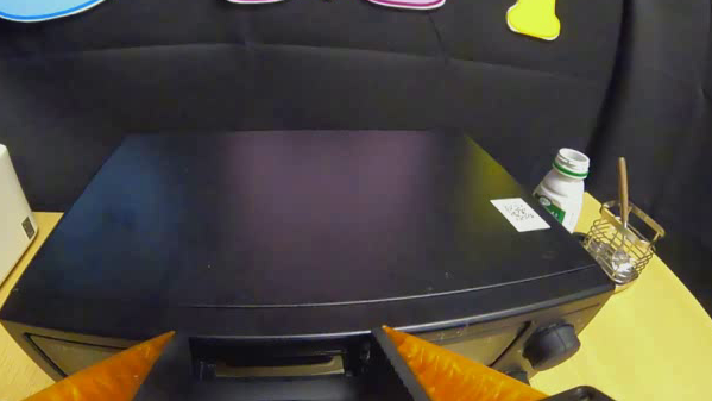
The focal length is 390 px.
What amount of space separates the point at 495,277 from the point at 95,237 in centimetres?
20.8

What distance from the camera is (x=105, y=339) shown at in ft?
0.412

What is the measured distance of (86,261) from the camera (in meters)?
0.157

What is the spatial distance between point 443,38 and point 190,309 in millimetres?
612

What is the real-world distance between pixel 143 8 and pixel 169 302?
1.636 feet

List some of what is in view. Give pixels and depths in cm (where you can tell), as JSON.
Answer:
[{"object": "green label", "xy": [554, 211]}, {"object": "round knob", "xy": [553, 342], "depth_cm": 18.6}, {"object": "door handle", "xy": [273, 363], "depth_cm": 14.9}, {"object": "black toaster oven", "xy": [297, 225], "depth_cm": 20.6}, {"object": "small wire basket", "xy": [619, 239]}, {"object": "wooden table", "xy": [655, 355]}]

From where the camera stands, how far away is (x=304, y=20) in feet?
1.672

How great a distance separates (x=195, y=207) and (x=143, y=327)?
0.095 meters

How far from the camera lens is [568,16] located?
2.075 feet

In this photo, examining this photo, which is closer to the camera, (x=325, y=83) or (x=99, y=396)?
(x=99, y=396)

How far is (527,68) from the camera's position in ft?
2.205

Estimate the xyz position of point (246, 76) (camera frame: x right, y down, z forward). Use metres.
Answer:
(-0.157, -0.210, 0.532)

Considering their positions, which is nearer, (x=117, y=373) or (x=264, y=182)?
(x=117, y=373)

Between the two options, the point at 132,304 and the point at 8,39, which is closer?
the point at 132,304

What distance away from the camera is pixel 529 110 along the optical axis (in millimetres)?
728

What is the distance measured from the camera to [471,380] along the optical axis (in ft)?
0.347

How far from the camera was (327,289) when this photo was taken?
166 mm

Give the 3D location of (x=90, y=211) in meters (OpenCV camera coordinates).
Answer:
(-0.155, 0.009, 0.192)
